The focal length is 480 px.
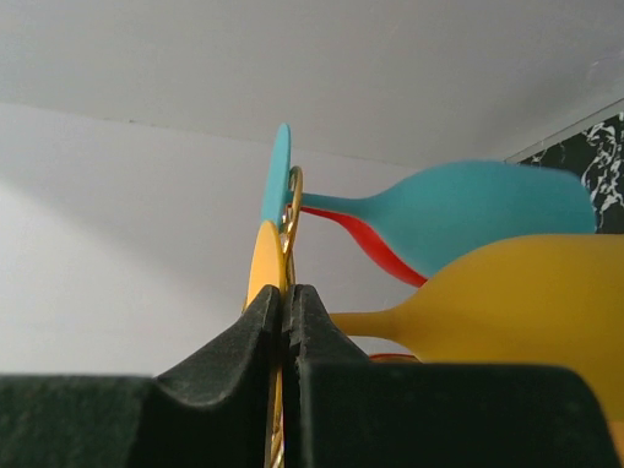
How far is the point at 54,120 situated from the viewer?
2.189ft

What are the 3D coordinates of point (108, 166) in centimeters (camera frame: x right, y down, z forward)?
(-28.5, -9.5, 67.3)

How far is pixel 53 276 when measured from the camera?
0.64 m

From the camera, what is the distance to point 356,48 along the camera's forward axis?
48.1 centimetres

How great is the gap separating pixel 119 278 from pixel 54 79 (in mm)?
265

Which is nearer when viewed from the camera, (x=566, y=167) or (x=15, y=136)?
(x=566, y=167)

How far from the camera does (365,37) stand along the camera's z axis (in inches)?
18.17

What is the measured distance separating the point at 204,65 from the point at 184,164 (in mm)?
190

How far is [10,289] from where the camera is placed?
0.62 m

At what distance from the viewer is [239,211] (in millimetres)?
701

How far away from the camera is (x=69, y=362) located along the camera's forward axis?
62.4cm

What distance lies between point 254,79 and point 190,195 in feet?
0.69

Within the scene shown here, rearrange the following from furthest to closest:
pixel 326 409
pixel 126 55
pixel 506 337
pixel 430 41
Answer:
pixel 126 55, pixel 430 41, pixel 506 337, pixel 326 409

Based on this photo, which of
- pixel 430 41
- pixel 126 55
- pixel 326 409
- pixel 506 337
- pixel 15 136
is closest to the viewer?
pixel 326 409

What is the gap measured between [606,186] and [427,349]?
420 millimetres

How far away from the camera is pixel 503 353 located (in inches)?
5.55

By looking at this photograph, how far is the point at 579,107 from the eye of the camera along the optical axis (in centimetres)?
51.8

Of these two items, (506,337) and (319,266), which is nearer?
(506,337)

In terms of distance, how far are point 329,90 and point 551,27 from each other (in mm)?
241

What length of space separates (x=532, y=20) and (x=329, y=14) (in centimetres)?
17.5

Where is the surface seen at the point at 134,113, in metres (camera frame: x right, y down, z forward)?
(-0.246, -0.167, 0.665)

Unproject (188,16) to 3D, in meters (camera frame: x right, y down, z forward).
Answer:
(-0.117, -0.206, 0.457)
